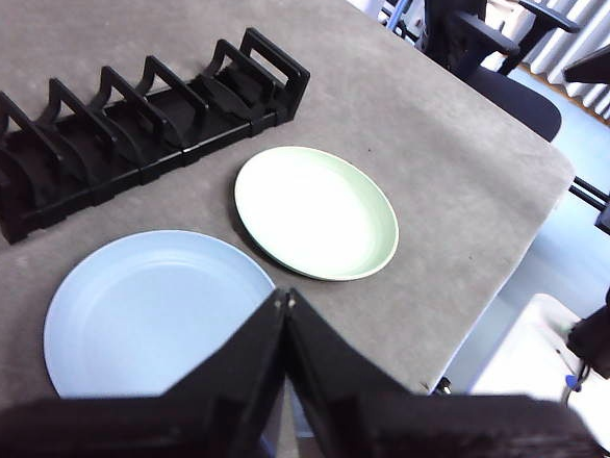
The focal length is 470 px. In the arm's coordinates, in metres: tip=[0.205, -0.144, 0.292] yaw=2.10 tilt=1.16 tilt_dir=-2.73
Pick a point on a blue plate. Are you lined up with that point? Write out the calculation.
Blue plate: at (153, 311)
Going straight down, the gripper lands: below the image
Offset right in the image ~ -0.047 m
Offset up in the image ~ 0.157 m
Image right, in the arm's axes = (cos(yaw), sin(yaw)) = (cos(2.10), sin(2.10)) = (-0.505, 0.863)
Image up, in the arm's axes = (-sin(yaw), cos(yaw)) = (-0.863, -0.505)
Move = offset right * image right + offset up * image up = -0.047 * (-0.505, 0.863) + 0.157 * (-0.863, -0.505) = (-0.112, -0.120) m
Target = tip + move = (0.205, -0.144) + (-0.112, -0.120) = (0.093, -0.264) m
Distance to move = sqrt((-0.112)**2 + (-0.120)**2) = 0.164 m
Lined up (within 0.02 m)? 0.164 >= 0.02, so no
